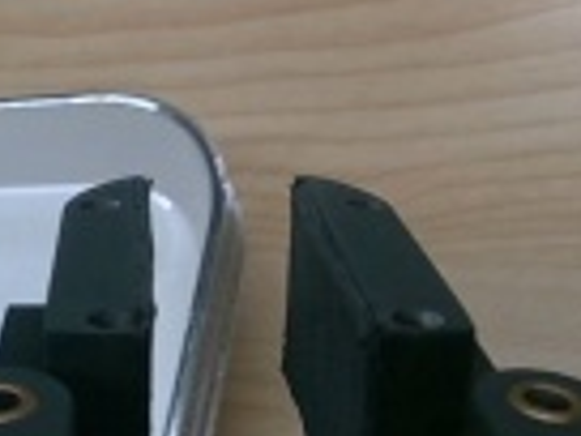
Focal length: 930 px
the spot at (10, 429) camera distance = 0.065 metres
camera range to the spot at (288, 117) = 0.201 metres
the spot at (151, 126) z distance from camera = 0.165 metres
